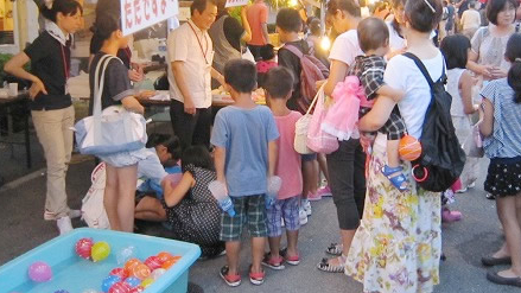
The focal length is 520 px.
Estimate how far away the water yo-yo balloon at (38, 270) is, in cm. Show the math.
Endpoints: (27, 272), (52, 272)
Real span ≈ 15.0 cm
Apparent span = 52 - 27 = 25 px
Distance from the camera = focal length × real span / apparent span = 520 × 15.0 / 25 = 312.0 cm
